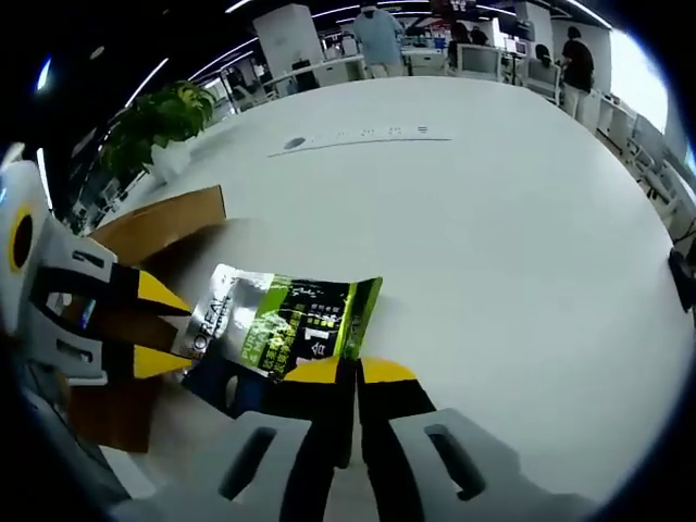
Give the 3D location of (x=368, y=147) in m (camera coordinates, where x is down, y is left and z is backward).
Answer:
(-0.148, -0.026, -0.285)

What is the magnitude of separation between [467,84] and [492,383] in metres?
0.770

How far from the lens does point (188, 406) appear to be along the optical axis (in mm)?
120

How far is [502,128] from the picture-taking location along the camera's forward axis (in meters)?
0.271

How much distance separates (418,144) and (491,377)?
0.275 metres

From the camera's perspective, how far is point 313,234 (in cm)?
20.2

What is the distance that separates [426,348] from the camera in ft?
0.405

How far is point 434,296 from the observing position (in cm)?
14.3

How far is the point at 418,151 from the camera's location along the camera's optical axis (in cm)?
25.5

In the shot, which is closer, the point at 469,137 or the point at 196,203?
the point at 196,203

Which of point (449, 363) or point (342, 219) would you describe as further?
point (342, 219)

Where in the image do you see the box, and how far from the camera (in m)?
[158,228], 0.146 m

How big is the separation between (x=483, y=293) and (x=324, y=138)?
0.323 m

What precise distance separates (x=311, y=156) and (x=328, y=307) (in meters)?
0.237

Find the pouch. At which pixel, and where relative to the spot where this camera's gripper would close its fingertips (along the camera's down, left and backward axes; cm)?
(285, 326), offset (-0.7, 5.5, -2.2)

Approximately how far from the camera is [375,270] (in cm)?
16.5

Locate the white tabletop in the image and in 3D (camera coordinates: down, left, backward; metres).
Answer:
(489, 239), at (-0.014, -0.112, -0.158)

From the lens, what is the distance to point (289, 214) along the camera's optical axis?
22.8cm

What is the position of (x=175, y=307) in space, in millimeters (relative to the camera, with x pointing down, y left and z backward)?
(36, 123, -125)

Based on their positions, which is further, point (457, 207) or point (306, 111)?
point (306, 111)
